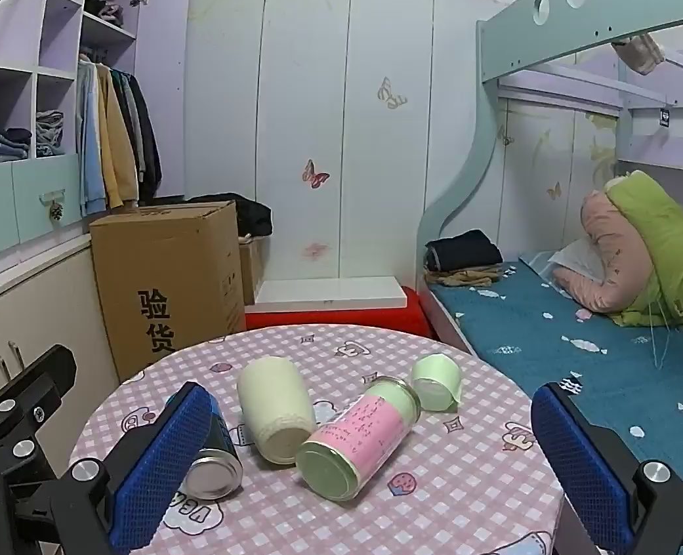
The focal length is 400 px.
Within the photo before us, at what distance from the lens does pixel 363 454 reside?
12.80 inches

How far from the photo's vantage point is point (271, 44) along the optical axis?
160.6 cm

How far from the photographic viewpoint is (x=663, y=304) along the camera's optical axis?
44.79 inches

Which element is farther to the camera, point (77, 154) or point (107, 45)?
point (107, 45)

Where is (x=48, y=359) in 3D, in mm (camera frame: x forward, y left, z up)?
(120, 111, -31)

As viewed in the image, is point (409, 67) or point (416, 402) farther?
point (409, 67)

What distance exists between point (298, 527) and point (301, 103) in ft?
5.674

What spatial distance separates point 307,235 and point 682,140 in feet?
6.184

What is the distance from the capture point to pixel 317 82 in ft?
5.502

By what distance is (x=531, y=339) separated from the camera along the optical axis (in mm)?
1204

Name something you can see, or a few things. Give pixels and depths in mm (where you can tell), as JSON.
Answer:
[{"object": "small pale green cup", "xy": [437, 382], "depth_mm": 444}, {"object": "glass jar", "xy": [358, 441]}]

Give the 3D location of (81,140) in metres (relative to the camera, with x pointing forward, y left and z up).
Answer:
(1.150, 0.927, 0.476)

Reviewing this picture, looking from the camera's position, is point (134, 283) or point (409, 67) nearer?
point (134, 283)

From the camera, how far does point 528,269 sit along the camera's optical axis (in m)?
1.859

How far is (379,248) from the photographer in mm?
1931

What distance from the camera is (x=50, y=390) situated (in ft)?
0.362

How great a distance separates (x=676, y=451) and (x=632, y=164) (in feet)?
5.448

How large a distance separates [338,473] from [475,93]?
1.845m
